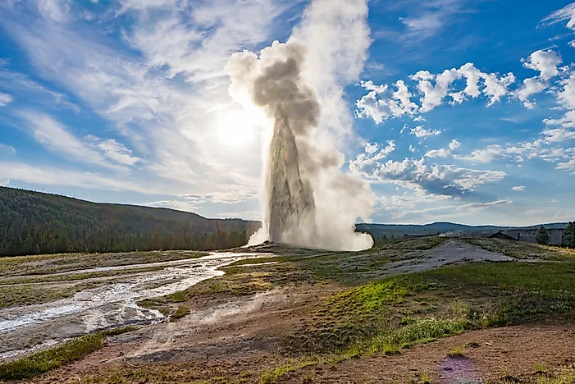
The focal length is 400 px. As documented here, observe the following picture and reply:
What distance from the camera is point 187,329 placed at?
901 inches

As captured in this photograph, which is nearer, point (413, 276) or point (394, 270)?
point (413, 276)

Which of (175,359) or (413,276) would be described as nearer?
(175,359)

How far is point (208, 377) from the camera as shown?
14047 mm

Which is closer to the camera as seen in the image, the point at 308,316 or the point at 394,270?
the point at 308,316

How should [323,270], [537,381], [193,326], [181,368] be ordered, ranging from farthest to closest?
1. [323,270]
2. [193,326]
3. [181,368]
4. [537,381]

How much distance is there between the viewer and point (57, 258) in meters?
73.5

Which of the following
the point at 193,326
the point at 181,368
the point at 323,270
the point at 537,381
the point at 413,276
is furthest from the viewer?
the point at 323,270

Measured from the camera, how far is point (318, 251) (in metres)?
77.8

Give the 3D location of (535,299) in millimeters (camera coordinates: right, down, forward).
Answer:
(12158, 5294, 19797)

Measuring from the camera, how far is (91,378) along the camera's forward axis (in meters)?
14.9

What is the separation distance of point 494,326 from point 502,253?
1516 inches

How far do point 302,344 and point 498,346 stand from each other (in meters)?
7.81

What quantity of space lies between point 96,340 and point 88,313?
25.2 feet

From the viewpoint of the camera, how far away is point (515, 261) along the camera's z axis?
4222cm

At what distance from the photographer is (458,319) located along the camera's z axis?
18.2 m

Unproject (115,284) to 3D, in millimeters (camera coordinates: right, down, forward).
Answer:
(-17895, 9587, 41906)

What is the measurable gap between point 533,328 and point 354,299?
10.0 m

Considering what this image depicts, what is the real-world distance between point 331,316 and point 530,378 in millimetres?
11915

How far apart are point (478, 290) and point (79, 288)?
114ft

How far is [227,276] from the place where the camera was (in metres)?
45.5

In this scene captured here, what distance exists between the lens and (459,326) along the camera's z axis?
17094 mm

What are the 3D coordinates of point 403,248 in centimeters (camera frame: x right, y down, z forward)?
(1873, 910, 6531)
